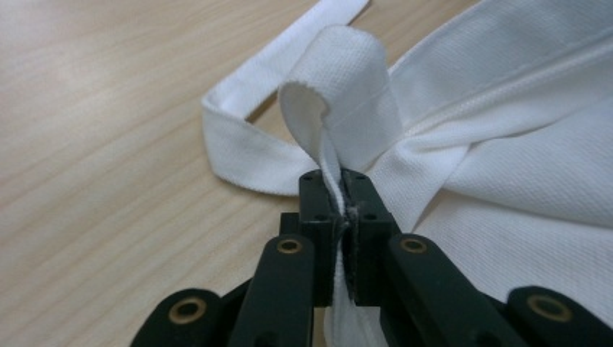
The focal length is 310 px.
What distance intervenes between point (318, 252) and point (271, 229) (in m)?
0.03

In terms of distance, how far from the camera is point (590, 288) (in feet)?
0.33

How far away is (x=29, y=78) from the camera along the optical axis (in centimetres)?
14.8

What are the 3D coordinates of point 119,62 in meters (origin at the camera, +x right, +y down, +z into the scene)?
(-0.094, -0.056, 0.157)

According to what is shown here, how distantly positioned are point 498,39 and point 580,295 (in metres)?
0.10

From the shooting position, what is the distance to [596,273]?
100mm

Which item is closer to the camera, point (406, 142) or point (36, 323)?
point (36, 323)

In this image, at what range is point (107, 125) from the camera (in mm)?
137

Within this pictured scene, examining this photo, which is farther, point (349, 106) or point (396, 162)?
point (396, 162)

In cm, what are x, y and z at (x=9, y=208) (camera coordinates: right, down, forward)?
(-11.0, 1.3, 11.6)

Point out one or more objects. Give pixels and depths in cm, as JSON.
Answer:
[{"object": "white strap", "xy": [340, 80], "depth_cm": 8.9}]

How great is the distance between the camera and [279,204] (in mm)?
117

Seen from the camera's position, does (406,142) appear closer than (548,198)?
No

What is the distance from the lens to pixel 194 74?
15.7cm

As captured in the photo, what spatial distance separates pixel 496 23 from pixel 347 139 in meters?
0.09

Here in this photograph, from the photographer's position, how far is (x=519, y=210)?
11.6 cm

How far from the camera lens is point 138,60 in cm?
15.9

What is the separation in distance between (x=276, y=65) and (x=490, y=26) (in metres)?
0.10
